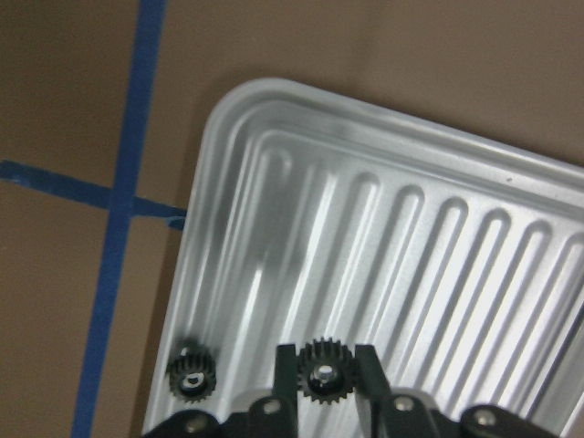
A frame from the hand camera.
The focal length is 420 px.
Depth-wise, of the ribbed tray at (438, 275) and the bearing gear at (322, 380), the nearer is the bearing gear.
